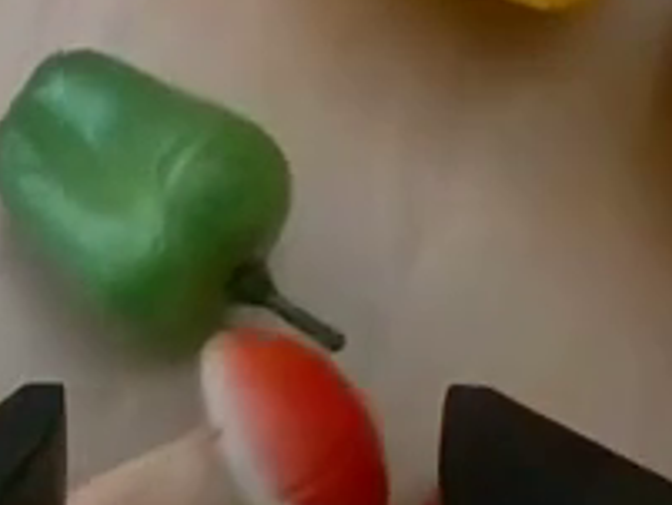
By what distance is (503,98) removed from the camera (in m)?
0.16

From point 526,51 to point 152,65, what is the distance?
5.3cm

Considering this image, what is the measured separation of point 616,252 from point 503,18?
36 millimetres

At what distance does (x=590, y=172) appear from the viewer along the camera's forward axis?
156 millimetres

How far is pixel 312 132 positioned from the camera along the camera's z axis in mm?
146

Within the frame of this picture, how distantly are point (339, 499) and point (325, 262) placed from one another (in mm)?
39

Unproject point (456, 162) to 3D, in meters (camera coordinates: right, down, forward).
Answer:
(0.015, -0.012, 0.151)

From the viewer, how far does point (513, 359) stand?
0.478ft

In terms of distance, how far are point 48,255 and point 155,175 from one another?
0.02 meters

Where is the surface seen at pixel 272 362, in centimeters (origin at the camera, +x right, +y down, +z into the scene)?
(-0.7, 1.2, 11.4)

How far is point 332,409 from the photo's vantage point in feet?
0.37

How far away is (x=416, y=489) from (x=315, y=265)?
0.099ft

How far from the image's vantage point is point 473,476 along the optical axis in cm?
9.5

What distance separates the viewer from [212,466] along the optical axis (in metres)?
0.12

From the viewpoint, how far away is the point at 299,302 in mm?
139

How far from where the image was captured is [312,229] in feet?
0.47

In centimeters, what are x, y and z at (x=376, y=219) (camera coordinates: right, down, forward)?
(0.5, -0.4, 14.5)

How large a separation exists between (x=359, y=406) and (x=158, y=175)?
33 millimetres
